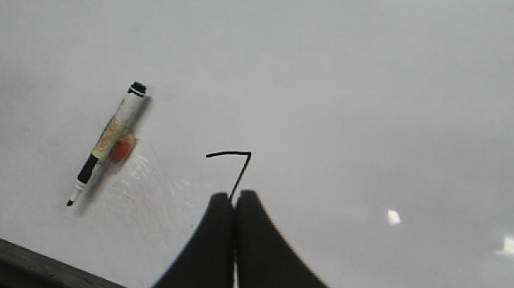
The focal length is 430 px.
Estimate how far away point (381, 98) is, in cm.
33.0
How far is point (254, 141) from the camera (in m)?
0.37
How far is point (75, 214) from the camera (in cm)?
44.5
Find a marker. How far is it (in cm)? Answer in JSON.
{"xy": [134, 100], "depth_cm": 40.7}
